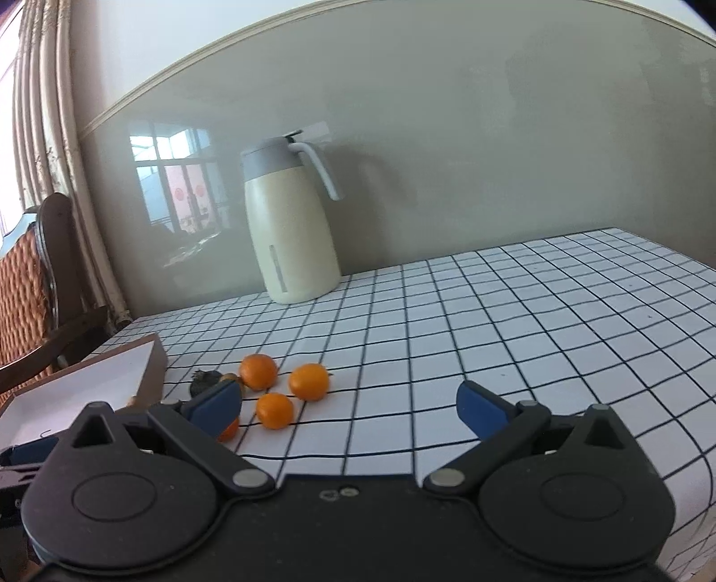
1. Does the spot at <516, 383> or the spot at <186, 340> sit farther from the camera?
The spot at <186, 340>.
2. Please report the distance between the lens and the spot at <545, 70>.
449 millimeters.
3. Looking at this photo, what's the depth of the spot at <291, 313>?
513 millimeters.
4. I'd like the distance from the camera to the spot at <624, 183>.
499 millimeters.
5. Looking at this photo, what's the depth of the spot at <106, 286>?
706 millimeters.
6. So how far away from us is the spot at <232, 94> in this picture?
553 millimeters.
